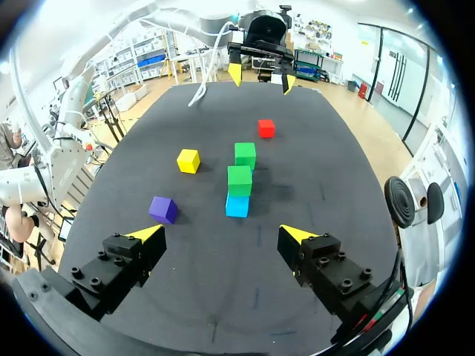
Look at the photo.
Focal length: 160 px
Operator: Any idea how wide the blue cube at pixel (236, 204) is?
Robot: Somewhere near 3.1cm.
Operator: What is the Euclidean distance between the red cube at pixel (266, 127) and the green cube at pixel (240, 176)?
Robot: Close to 17.1cm.
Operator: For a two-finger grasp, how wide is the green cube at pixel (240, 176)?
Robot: Probably around 2.9cm.
